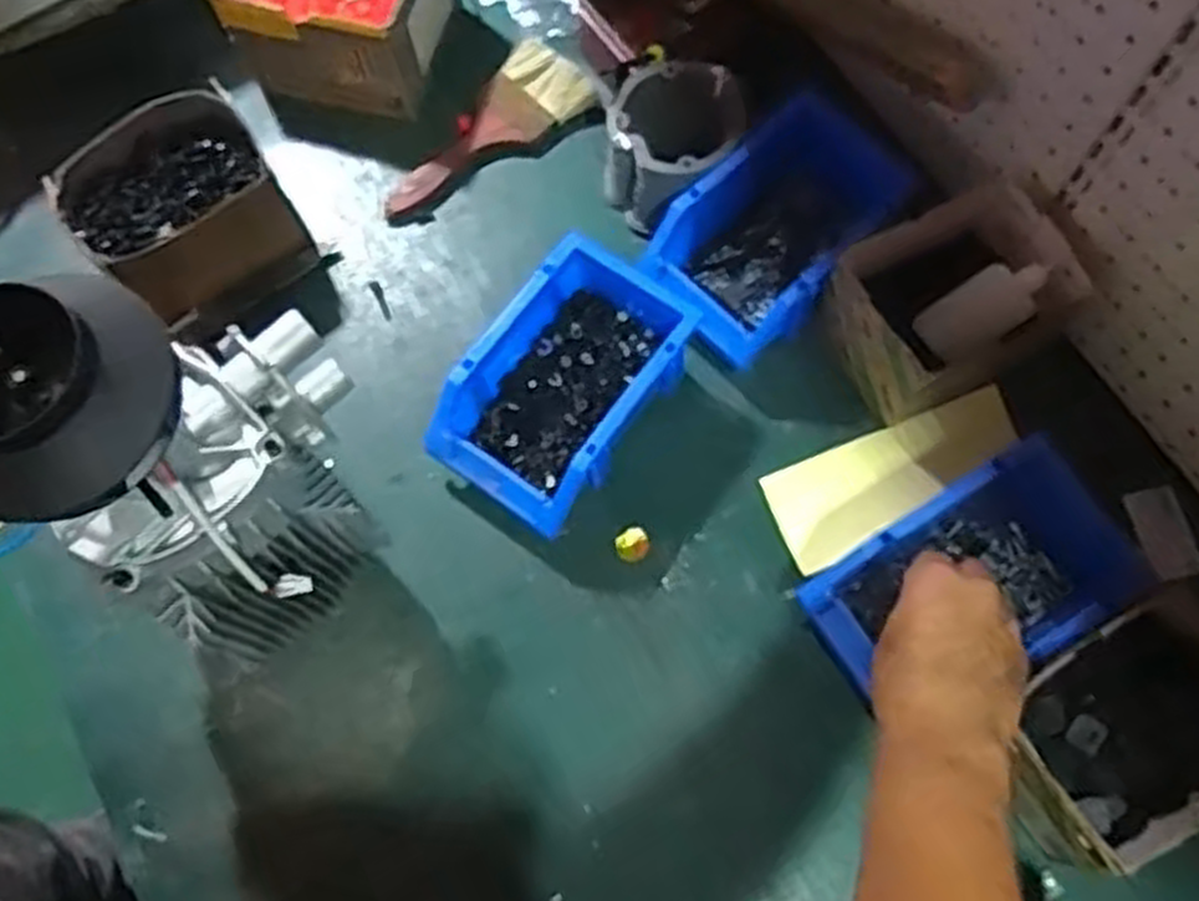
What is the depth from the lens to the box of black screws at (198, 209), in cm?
71.0
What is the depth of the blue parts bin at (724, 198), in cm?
70.3
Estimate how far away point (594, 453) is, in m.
0.634
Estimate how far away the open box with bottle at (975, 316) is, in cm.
66.7
